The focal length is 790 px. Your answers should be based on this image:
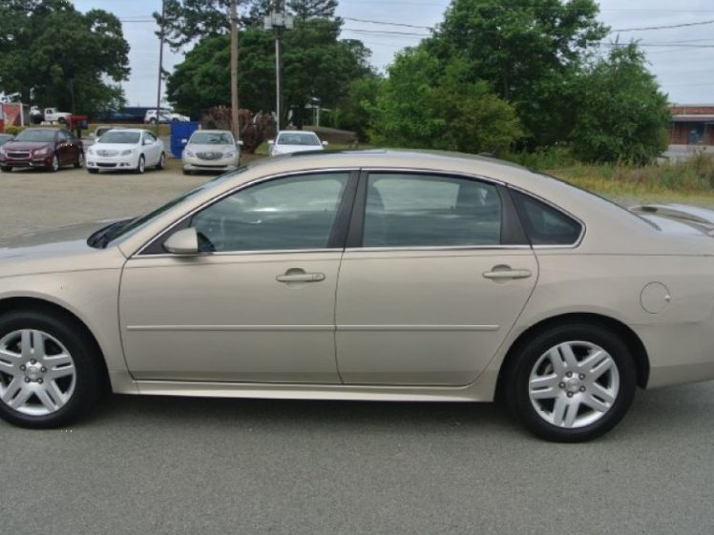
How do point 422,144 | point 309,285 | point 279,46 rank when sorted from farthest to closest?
point 279,46 → point 422,144 → point 309,285

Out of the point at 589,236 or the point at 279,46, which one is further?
the point at 279,46

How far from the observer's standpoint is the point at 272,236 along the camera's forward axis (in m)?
4.48

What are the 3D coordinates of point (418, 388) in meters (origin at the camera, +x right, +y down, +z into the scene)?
(0.35, 0.69, 4.50)

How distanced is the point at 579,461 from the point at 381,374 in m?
1.17

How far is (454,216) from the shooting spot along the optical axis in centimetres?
455

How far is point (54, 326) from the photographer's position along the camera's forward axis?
14.4 ft

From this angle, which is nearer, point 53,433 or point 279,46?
point 53,433

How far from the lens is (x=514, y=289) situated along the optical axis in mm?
4353

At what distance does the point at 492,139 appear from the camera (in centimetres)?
3228

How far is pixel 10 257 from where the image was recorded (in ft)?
15.0

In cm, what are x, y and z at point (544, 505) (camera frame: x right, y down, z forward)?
(89, 113, 374)

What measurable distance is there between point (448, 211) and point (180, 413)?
2054mm

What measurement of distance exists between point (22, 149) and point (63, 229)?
23387 mm

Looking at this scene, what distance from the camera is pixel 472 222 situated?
14.8ft

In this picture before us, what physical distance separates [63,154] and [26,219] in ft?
45.3

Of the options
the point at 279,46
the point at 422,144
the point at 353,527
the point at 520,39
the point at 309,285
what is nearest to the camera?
the point at 353,527

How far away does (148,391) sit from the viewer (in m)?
4.50

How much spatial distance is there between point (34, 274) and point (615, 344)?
3277 millimetres

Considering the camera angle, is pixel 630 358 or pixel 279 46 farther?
pixel 279 46

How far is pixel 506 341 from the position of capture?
4400 millimetres

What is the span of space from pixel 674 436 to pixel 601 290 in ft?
3.48

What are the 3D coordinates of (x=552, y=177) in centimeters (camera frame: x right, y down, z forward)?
(121, -55, 494)
